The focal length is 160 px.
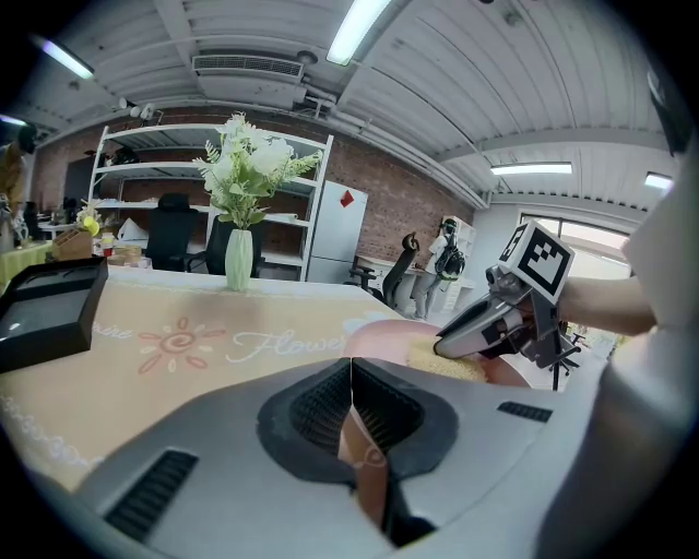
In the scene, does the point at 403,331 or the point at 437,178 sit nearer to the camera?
the point at 403,331

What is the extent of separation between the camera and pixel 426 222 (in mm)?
2978

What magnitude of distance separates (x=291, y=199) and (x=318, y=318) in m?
2.153

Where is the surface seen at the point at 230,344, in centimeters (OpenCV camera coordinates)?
(-14.4, 8.1, 16.9)

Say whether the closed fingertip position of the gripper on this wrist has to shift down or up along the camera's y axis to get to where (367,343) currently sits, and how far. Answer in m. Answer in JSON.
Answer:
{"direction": "down", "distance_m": 0.036}

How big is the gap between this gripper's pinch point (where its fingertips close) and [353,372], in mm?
17

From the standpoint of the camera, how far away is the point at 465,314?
0.211 m

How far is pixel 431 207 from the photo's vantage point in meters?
2.933

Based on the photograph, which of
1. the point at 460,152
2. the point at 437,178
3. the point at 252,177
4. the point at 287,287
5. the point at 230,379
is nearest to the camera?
the point at 230,379

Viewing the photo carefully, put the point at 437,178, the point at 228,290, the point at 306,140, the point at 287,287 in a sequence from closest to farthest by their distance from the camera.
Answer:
1. the point at 228,290
2. the point at 287,287
3. the point at 306,140
4. the point at 437,178

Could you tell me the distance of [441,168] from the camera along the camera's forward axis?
2.268 m

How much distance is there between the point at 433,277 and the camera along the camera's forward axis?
7.020ft

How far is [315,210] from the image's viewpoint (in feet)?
5.278

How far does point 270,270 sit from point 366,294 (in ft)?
6.318

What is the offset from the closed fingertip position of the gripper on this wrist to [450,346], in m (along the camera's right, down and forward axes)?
(0.114, 0.029, 0.063)

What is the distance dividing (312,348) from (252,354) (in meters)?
0.076

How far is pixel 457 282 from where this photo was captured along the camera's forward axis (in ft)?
9.509

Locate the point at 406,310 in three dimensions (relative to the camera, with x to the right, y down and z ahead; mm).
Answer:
(970, 542, 2664)

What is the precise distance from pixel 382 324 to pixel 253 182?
0.306 m

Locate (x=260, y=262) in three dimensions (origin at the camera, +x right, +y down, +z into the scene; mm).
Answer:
(-679, -122, 1177)

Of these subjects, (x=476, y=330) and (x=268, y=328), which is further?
(x=268, y=328)

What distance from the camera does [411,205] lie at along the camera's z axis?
2.755m

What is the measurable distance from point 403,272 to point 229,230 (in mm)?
1594

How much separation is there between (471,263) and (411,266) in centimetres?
218.3

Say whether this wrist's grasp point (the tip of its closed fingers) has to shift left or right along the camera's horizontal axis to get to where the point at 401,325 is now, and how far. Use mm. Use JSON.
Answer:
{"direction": "right", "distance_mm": 81}

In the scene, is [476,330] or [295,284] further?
[295,284]

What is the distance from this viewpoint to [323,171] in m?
1.530
